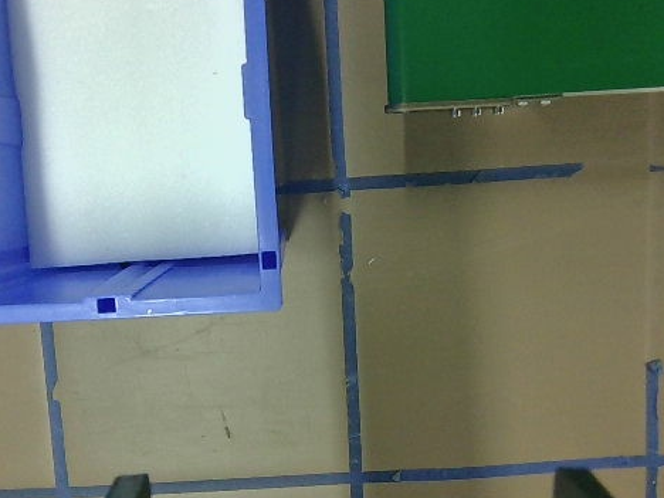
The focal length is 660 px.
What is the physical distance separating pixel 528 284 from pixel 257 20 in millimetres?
291

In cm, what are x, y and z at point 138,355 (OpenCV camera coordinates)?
(-15.3, 8.4, 51.2)

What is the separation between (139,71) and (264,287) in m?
0.20

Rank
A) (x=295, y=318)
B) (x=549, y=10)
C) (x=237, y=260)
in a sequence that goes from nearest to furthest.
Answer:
1. (x=549, y=10)
2. (x=237, y=260)
3. (x=295, y=318)

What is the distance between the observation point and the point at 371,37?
48.9 cm

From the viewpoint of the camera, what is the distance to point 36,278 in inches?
17.60

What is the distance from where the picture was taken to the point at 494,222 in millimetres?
509

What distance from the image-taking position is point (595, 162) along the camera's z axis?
506mm

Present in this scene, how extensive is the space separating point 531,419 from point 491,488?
0.07 m

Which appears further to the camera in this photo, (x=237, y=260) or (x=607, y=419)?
(x=607, y=419)

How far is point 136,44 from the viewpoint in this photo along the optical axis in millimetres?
453

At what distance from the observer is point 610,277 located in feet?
1.70

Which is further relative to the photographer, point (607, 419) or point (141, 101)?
point (607, 419)

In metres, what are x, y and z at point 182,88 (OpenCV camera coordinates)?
(-0.105, -0.113, 0.457)

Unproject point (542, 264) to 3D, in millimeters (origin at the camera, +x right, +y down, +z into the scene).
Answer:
(161, 12, 514)

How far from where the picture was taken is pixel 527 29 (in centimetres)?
42.7

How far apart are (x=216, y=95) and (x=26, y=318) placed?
19.7 centimetres

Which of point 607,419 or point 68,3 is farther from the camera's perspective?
point 607,419

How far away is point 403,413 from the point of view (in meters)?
0.52

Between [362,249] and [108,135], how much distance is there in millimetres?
205

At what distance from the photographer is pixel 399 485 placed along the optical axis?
53.2 centimetres

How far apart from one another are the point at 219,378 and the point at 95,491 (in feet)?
0.46

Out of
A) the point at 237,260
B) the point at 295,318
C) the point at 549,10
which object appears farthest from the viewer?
the point at 295,318
